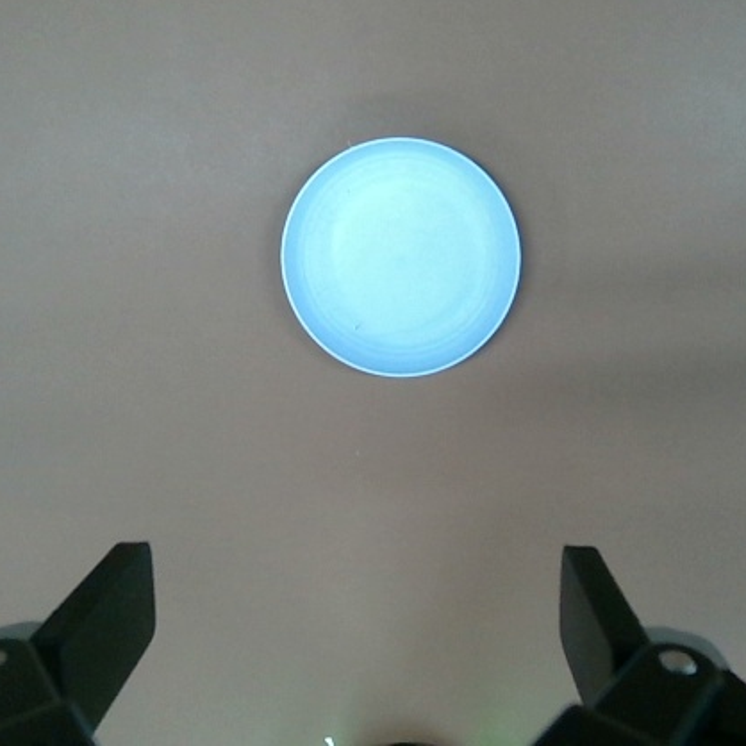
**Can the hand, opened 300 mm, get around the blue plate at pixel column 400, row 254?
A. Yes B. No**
A

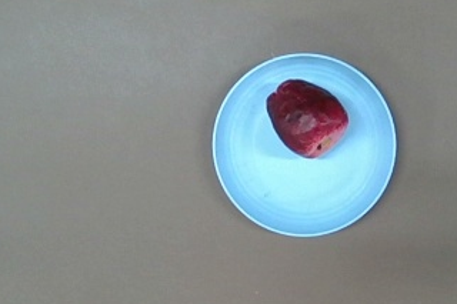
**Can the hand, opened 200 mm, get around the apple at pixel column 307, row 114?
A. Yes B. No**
A

